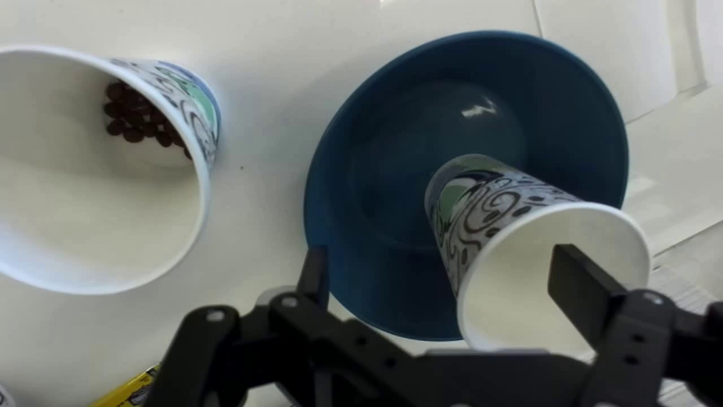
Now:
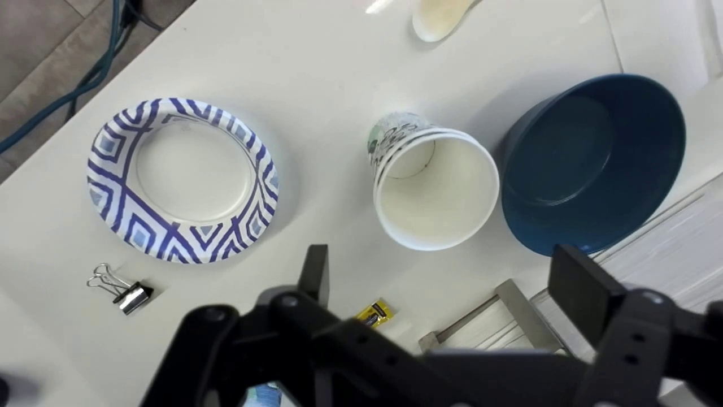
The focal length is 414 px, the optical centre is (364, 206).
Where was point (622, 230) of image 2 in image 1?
hidden
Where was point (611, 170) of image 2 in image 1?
hidden
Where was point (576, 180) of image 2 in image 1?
hidden
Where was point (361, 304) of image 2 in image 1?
[132, 367]
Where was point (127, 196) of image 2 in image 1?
out of view
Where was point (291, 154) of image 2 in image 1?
out of view
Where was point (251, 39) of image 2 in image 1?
out of view
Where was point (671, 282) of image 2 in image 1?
hidden
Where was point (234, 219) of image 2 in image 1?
out of view
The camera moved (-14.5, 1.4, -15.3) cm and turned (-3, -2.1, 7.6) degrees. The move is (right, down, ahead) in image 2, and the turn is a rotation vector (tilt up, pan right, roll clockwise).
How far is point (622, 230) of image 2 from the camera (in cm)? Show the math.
Match in image 1: hidden, so can't triangulate
Depth by eye ≈ 42.2 cm
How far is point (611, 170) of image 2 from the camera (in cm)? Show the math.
Match in image 1: hidden, so can't triangulate
Depth by eye ≈ 44.2 cm
